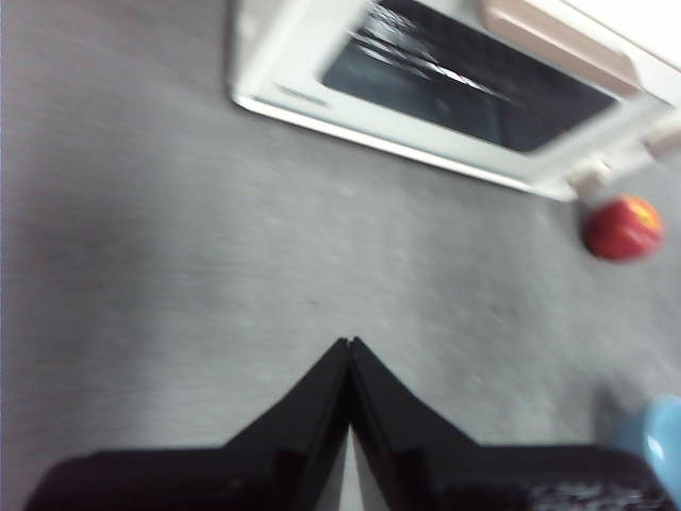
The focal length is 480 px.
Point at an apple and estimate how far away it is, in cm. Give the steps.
Location: (623, 229)
Opposite edges: (608, 201), (637, 259)
Size in pixels = √((637 − 608)² + (259 − 201)²) = 65 px
Actual size ≈ 7.3 cm
Distance = focal length × actual size / size in pixels = 480 × 7.3 / 65 = 53.9 cm
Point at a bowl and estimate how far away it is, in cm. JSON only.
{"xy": [658, 442], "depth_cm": 47.1}
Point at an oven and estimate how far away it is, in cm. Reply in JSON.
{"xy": [310, 75], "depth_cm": 33.0}
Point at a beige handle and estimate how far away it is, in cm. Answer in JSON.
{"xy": [560, 42], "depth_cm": 27.4}
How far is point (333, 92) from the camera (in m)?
0.348
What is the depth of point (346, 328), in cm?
36.7
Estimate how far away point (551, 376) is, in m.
0.468
